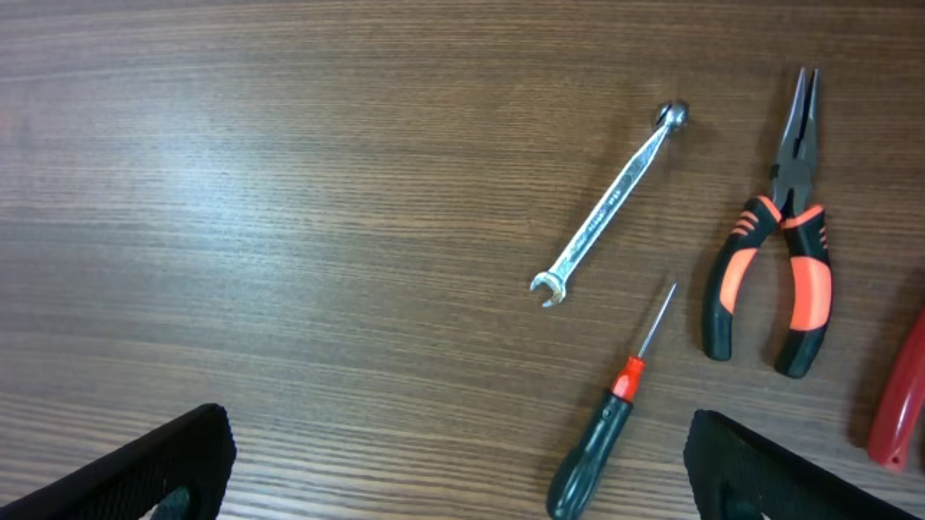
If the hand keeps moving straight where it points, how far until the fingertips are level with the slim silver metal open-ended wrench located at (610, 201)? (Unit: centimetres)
17.4 cm.
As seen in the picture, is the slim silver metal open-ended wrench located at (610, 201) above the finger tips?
Yes.
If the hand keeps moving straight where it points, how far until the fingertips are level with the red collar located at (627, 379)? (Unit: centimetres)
13.3 cm.
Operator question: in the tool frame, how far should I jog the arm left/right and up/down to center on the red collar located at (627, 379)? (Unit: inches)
Right 3.6 in, then down 3.7 in.
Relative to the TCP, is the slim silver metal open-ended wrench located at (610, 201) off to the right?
Yes.
